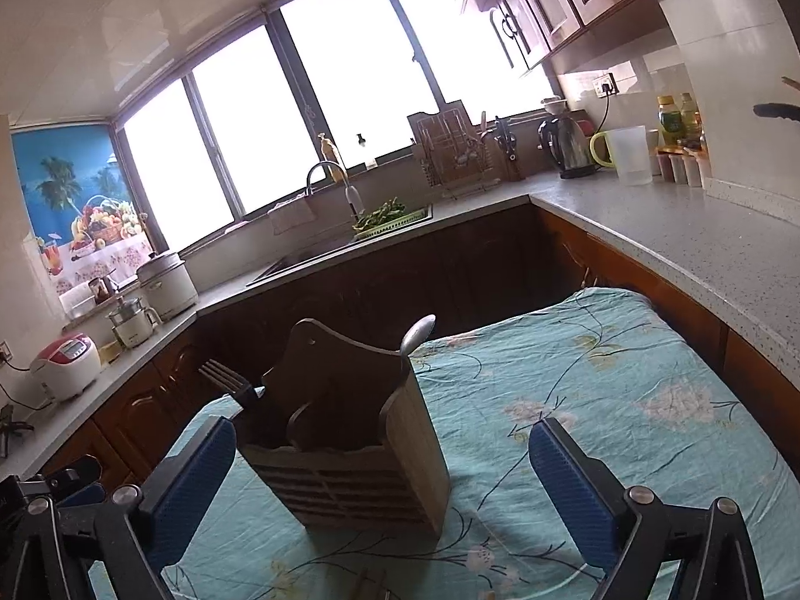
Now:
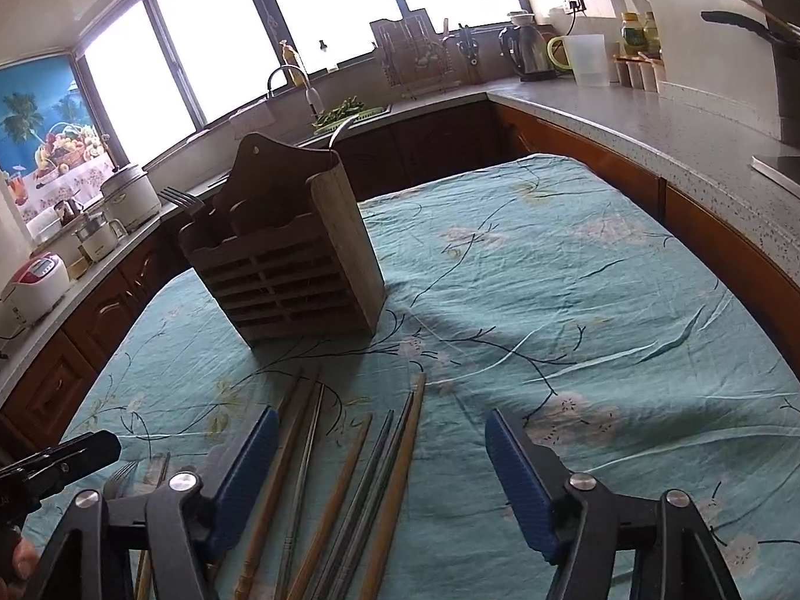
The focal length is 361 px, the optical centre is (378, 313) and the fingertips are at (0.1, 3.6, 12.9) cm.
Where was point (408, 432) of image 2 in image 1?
out of view
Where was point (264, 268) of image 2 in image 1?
[327, 480]
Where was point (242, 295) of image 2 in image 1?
[300, 492]
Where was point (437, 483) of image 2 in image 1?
out of view
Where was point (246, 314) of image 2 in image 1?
[303, 505]
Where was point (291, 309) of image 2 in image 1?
[354, 512]
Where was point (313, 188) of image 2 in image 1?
[388, 422]
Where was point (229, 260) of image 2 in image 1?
[287, 466]
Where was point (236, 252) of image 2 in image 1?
[296, 461]
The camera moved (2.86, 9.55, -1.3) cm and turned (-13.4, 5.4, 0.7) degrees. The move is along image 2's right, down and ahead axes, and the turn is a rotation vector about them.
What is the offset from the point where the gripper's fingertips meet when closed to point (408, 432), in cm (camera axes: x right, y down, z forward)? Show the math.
In image 1: out of view, so can't triangulate
Depth by eye ≈ 20.1 cm
Right of the camera ≈ 1.7 cm
Down from the camera ≈ 6.9 cm
From the fingertips = (right, down, depth) - fingertips = (1.7, 6.9, 20.1) - (0.1, 3.6, 12.9) = (1.6, 3.3, 7.2) cm
Would the fingertips close on that exact spot? no
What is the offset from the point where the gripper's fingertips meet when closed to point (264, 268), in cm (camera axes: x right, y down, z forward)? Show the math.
In image 1: (327, 480)
Lens distortion: too large to triangulate
Depth by eye ≈ 26.3 cm
Right of the camera ≈ -8.7 cm
Down from the camera ≈ -3.5 cm
From the fingertips = (right, down, depth) - fingertips = (-8.7, -3.5, 26.3) - (0.1, 3.6, 12.9) = (-8.8, -7.1, 13.4) cm
Would the fingertips close on that exact spot? no
